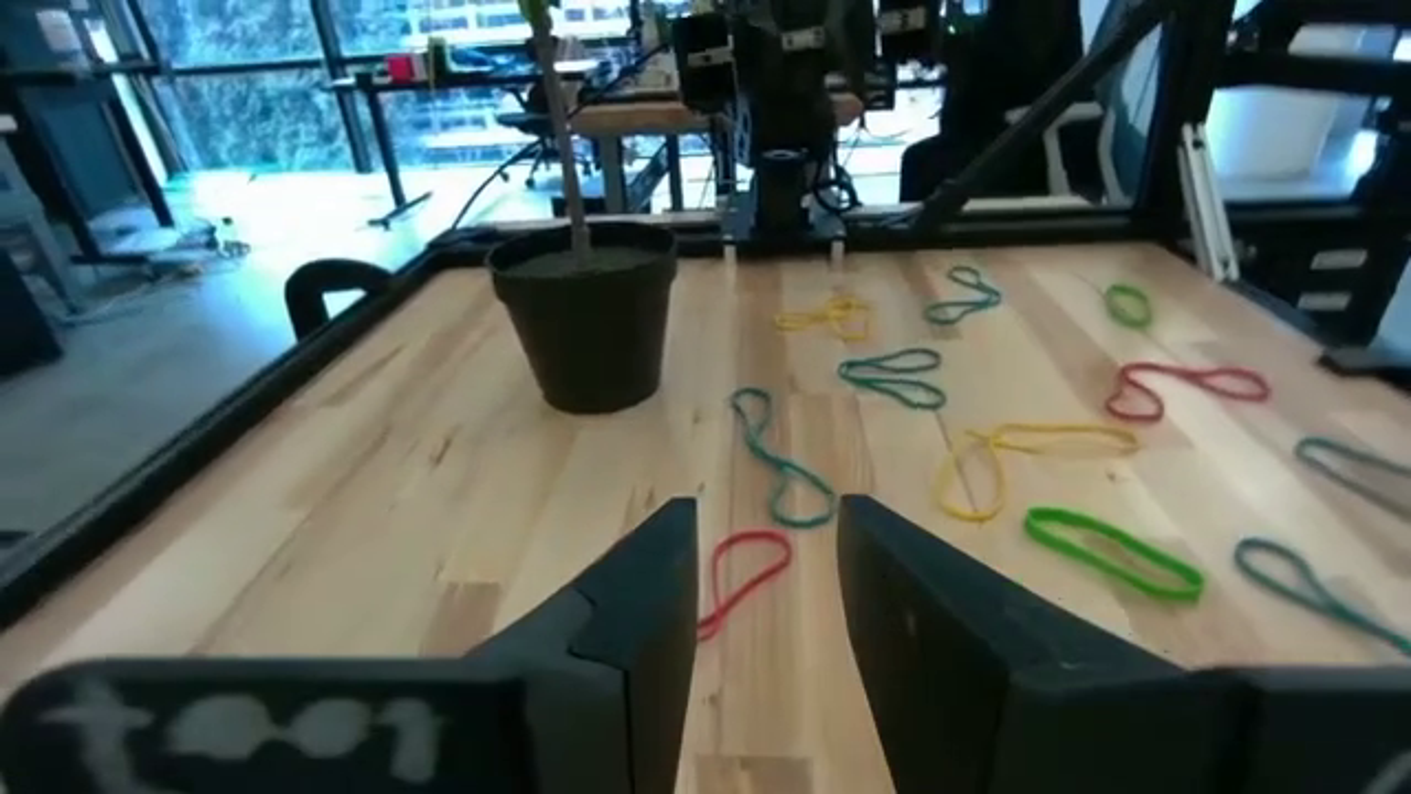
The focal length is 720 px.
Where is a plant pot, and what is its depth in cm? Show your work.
Pixel: (585, 309)
Edge pixels: (512, 318), (666, 318)
Apparent span = 666 - 512 = 154 px
Real span ≈ 9.7 cm
Depth = focal length * real span / apparent span = 720 * 9.7 / 154 = 45.4 cm
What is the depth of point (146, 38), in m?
4.083
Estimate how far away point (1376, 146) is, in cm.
70.9
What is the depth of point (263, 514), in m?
0.389
